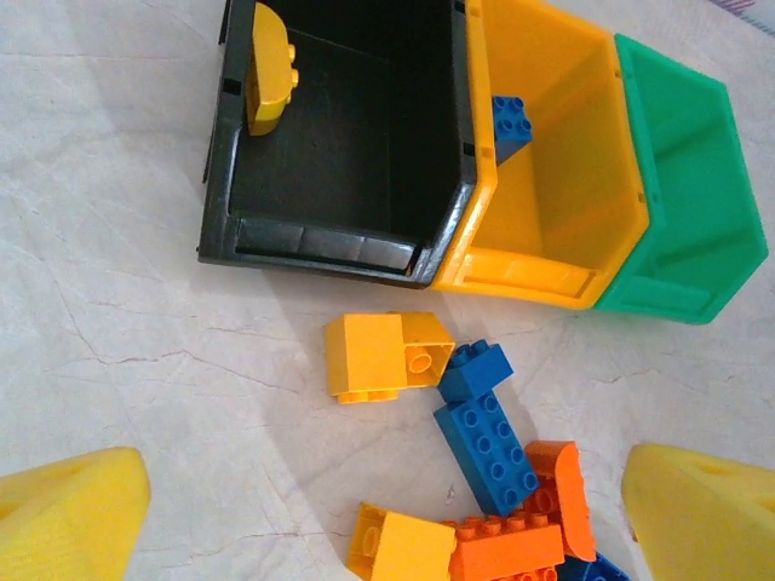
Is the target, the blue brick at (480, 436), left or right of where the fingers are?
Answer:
right
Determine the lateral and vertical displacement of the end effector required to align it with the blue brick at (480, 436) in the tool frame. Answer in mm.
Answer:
54 millimeters right and 112 millimeters down
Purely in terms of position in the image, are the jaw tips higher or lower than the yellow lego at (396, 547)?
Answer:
higher
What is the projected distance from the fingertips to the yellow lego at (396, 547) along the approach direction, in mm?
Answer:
approximately 74 millimeters
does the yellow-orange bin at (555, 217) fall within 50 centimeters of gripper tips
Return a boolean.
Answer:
true
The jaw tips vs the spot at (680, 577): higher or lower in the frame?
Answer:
higher
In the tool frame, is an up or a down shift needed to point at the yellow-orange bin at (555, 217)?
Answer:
down
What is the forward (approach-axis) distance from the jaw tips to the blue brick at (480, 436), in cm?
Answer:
approximately 13.0 centimeters
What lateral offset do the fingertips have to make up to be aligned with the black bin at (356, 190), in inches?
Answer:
0.6 inches left
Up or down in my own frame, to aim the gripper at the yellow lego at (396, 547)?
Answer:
down
